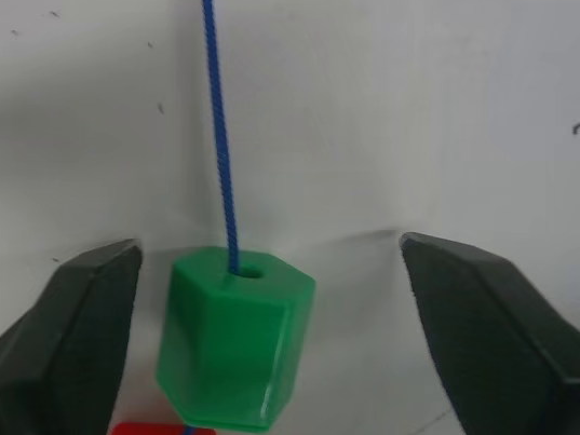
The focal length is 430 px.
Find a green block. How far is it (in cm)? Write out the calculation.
Pixel: (232, 334)
Endpoints: (221, 427), (247, 252)
Apparent size = sqrt((247 - 221)^2 + (427 - 252)^2) = 177 px
True size ≈ 3.7 cm
Depth = focal length * true size / apparent size = 430 * 3.7 / 177 = 9.0 cm
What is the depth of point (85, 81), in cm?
9.5
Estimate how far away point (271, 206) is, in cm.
10.1
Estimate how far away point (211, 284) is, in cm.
8.2
